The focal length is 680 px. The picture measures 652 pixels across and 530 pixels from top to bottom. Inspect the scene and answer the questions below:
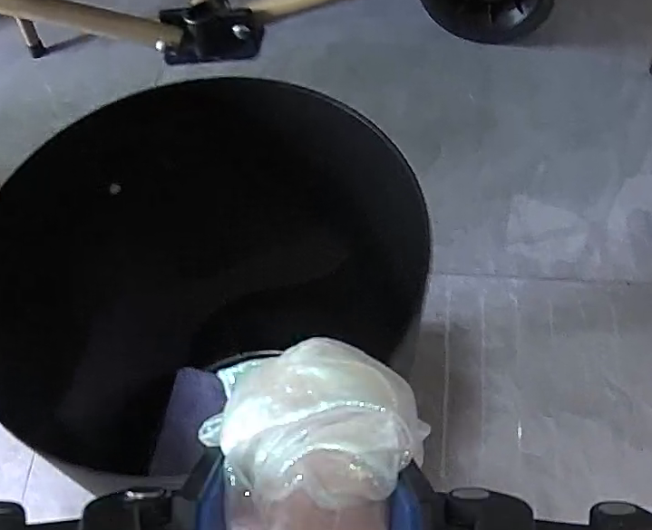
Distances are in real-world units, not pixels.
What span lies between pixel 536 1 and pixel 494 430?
19.82 inches

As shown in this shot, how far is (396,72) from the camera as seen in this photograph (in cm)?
76.4

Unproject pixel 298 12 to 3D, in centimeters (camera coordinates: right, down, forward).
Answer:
(-1.2, -12.1, 30.6)

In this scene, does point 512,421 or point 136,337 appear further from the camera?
point 512,421

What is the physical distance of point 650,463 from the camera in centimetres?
48.2

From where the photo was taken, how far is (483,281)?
592 millimetres

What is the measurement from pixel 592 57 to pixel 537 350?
43.3 centimetres

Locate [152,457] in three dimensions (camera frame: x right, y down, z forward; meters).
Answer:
(-0.133, 0.147, 0.490)

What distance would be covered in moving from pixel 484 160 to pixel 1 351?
518 millimetres

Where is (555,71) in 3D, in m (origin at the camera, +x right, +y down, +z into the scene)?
(0.276, -0.236, 0.759)

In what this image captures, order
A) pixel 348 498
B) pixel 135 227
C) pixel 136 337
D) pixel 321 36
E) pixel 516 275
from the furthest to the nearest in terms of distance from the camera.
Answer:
pixel 321 36, pixel 516 275, pixel 136 337, pixel 135 227, pixel 348 498

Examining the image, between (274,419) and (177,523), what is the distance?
0.038 metres

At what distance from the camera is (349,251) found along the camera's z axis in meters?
0.397

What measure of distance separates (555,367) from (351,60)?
44.1 cm

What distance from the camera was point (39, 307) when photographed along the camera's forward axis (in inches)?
13.47

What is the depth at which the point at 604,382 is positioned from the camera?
0.527 meters

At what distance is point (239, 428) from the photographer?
128mm

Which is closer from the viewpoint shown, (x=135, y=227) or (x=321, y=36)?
(x=135, y=227)

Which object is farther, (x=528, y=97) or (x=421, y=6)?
(x=421, y=6)

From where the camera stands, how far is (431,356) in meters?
0.554

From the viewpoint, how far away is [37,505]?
1.608ft

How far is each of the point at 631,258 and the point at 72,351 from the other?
496 mm

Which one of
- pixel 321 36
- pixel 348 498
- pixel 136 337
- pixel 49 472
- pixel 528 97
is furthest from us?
pixel 321 36
